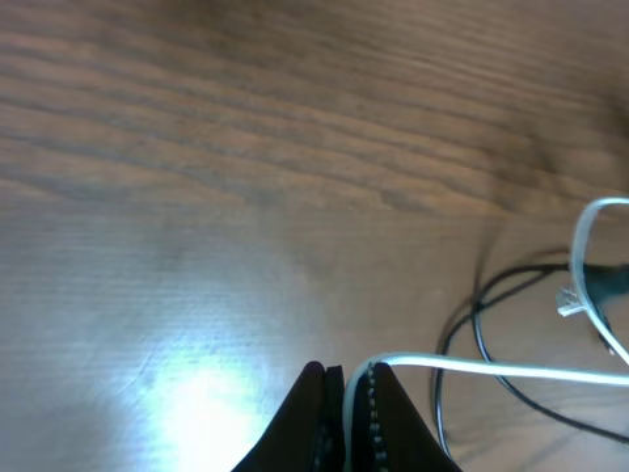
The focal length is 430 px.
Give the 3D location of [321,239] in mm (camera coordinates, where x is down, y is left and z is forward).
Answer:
(2, -5, 248)

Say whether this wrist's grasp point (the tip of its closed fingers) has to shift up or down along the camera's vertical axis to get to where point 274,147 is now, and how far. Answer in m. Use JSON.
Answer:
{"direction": "up", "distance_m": 0.081}

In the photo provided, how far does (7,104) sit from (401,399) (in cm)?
20.8

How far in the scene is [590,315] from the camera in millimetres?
327

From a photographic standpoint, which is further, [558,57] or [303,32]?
[558,57]

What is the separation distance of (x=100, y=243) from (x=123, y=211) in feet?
0.062

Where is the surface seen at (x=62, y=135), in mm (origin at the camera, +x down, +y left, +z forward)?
(-45, 114, 201)

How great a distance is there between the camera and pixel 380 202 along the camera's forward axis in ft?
0.833

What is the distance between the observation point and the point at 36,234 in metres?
0.206

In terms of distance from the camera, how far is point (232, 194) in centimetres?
22.8

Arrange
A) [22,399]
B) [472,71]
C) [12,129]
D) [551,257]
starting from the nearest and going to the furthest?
[12,129]
[22,399]
[472,71]
[551,257]

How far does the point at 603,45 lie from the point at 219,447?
0.366 meters

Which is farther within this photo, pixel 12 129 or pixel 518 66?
pixel 518 66

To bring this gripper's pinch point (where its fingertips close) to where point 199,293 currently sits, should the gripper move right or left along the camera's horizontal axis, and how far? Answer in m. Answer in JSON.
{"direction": "left", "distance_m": 0.068}

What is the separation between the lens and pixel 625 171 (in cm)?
31.0

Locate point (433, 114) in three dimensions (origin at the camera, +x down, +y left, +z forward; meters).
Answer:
(-0.073, -0.072, 0.252)

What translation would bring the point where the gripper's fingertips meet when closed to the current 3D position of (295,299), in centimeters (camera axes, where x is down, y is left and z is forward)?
(0.3, 1.7, 15.6)

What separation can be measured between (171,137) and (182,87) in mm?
25

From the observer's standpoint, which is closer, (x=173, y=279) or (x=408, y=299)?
(x=173, y=279)

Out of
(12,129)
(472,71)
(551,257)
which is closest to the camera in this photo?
(12,129)

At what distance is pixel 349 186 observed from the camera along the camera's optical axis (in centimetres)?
24.6

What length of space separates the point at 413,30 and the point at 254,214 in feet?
0.451

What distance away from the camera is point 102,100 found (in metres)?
0.203

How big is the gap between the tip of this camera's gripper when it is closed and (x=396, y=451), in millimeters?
37

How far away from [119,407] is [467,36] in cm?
28.8

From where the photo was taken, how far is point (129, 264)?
0.220m

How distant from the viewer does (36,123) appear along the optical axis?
197mm
